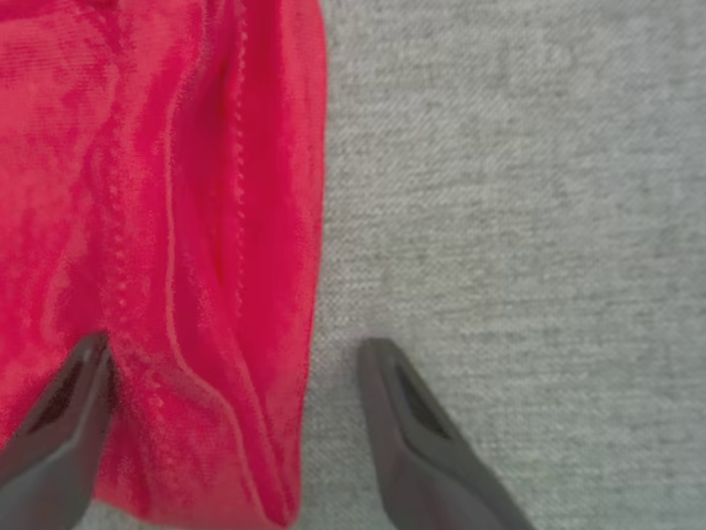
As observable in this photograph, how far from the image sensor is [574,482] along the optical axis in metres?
0.097

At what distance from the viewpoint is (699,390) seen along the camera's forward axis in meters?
0.100

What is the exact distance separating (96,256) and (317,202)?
3.6 centimetres

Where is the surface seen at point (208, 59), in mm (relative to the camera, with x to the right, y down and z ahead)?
(-23, -32, 94)

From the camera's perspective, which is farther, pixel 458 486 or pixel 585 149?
pixel 585 149

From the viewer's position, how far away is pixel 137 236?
89mm

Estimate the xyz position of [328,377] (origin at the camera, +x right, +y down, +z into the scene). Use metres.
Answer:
(-0.004, 0.018, 0.095)

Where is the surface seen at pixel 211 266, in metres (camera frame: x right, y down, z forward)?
(-0.022, 0.000, 0.093)

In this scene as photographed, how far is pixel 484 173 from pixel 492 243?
0.035 ft

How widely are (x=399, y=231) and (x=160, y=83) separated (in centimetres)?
4.3

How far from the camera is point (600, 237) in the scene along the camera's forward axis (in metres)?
0.100

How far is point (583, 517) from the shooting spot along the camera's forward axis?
9.7 cm

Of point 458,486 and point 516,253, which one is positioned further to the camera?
point 516,253

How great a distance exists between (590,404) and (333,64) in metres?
0.064

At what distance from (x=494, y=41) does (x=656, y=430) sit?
0.206 ft

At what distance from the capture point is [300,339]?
9.4cm

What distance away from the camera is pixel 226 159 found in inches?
3.75

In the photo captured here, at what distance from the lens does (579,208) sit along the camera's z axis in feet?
0.327

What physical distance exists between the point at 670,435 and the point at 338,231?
2.24 inches

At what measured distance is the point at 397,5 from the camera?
10.0 cm
